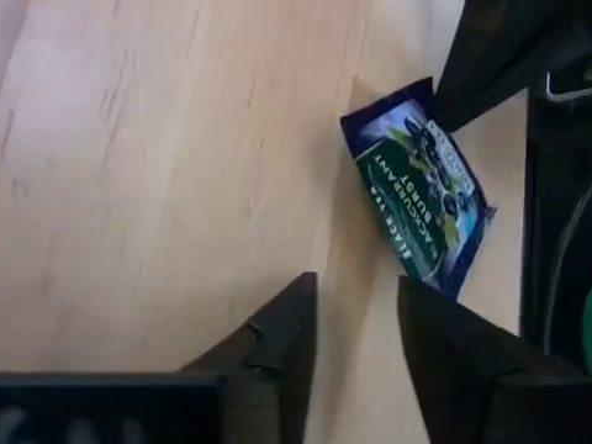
### Is the dark blue-green tea sachet inside 0.6 in of the manipulator's finger tips? True or false?
false

